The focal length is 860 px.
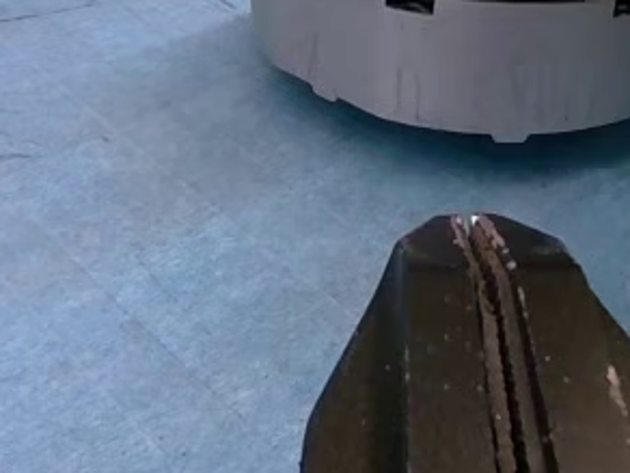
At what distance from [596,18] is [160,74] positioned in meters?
0.096

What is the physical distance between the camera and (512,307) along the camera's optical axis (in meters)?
0.075

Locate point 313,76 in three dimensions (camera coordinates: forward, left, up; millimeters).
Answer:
(158, 0, 30)

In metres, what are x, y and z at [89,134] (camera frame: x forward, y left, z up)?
(0.170, 0.044, 0.020)

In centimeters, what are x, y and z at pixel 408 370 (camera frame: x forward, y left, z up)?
(6.8, -0.8, -1.1)

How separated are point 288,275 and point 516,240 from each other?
58 millimetres

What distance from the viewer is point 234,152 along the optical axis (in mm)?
166

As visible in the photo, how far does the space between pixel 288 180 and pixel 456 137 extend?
1.41 inches

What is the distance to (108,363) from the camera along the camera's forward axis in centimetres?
12.5

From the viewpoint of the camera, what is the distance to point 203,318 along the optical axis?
0.430ft

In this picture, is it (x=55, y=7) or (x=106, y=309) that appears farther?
(x=55, y=7)

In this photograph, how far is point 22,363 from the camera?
0.411 feet

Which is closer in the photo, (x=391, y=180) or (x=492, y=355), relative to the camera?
(x=492, y=355)

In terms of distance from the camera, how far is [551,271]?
7.9 cm

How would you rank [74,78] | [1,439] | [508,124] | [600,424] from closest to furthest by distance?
1. [600,424]
2. [1,439]
3. [508,124]
4. [74,78]

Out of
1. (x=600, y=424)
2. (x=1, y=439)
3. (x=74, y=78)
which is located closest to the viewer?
(x=600, y=424)

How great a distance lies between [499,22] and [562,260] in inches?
2.58

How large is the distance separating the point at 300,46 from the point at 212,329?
57 mm

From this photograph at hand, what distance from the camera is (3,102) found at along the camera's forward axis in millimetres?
179

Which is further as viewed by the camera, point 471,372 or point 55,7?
point 55,7

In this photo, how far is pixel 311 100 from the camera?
0.181 m

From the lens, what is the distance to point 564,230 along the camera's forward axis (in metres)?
0.146
